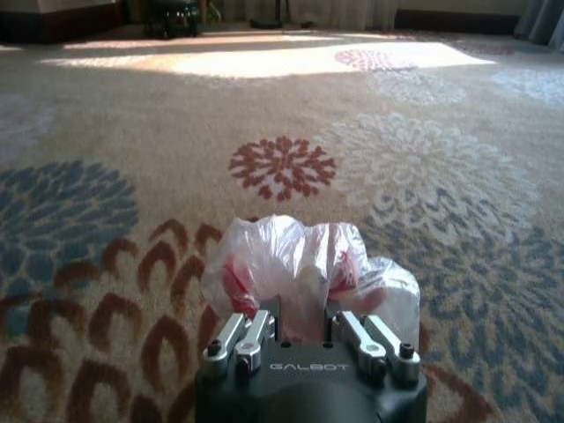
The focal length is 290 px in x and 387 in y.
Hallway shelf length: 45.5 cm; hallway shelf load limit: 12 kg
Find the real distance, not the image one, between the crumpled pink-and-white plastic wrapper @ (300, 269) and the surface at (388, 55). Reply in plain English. Approximately 52.2 in.
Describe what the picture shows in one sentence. A robot gripper is at a crumpled, see-through plastic bag with red and white contents on a beige carpet with a floral pattern, with a patch of sunlight further back.
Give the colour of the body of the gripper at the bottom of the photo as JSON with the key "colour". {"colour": "black"}
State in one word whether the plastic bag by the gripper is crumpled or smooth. Crumpled
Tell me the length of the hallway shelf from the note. The hallway shelf is 45.5 cm long.
